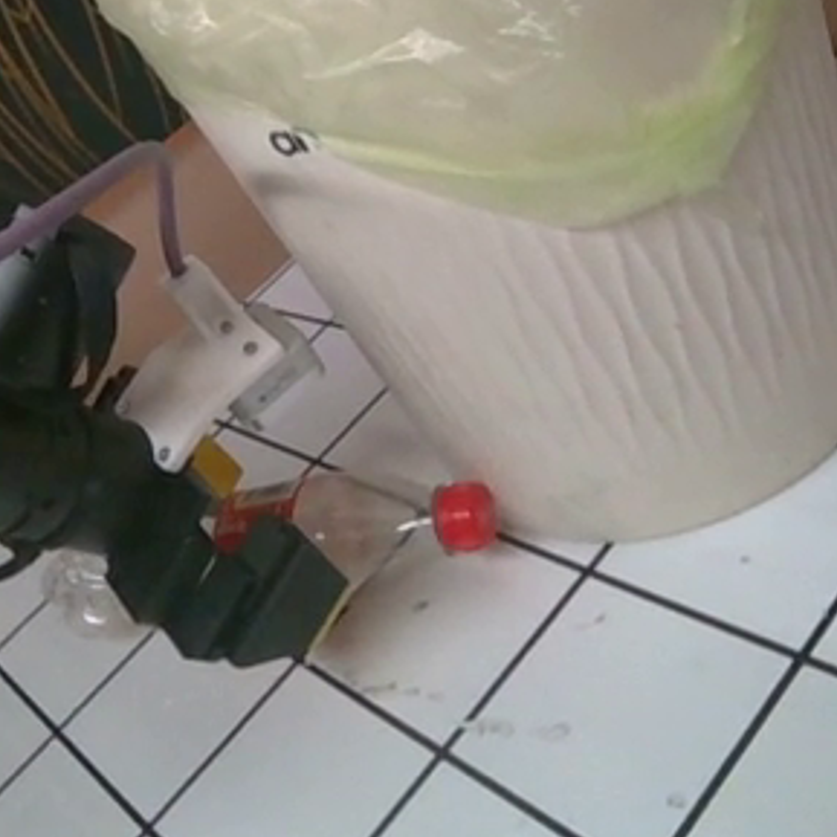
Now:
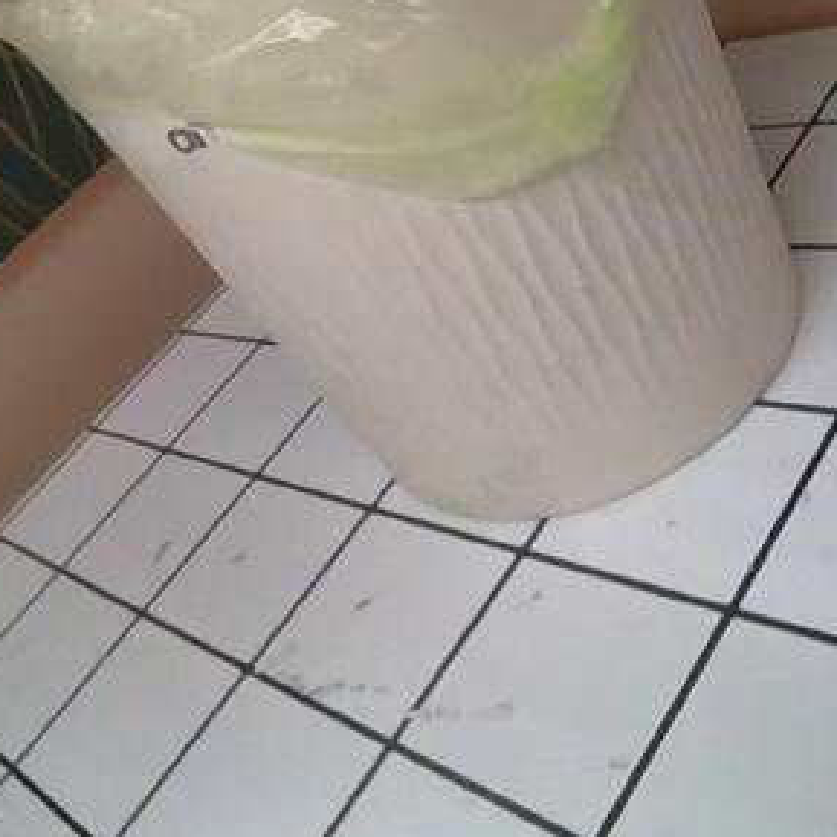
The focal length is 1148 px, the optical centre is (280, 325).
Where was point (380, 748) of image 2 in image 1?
[431, 756]
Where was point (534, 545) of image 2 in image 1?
[600, 566]
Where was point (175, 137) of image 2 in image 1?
[277, 139]
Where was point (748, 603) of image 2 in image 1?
[820, 652]
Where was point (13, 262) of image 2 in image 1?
hidden
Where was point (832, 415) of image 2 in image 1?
out of view
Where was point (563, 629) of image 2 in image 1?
[623, 657]
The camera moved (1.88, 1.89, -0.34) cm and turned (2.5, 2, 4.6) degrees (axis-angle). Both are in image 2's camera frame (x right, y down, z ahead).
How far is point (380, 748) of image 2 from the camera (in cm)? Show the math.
In image 1: (431, 756)
Lens distortion: small
With the camera's turn undone = (431, 756) rotated by (-2.5, -2, -4.6) degrees = (429, 800)
Parallax in y = 800 - 748 = 52 px
Pixels from centre = 800 - 325 = 475 px
Depth = (focal length · move down - pixels from centre · move ahead) / parallax = (1148 · 1.89 - 475 · (-0.34)) / 52 = (2169.72 - (-161.5)) / 52 = 2331.22 / 52 = 44.8 cm
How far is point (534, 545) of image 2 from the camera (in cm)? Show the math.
In image 1: (600, 566)
Lens distortion: small
With the camera's turn undone = (600, 566) rotated by (-2.5, -2, -4.6) degrees = (580, 591)
Parallax in x = 580 - 534 = 46 px
Pixels from centre = 580 - 280 = 300 px
Depth = (focal length · move right - pixels from centre · move ahead) / parallax = (1148 · 1.88 - 300 · (-0.34)) / 46 = (2158.24 - (-102)) / 46 = 2260.24 / 46 = 49.1 cm
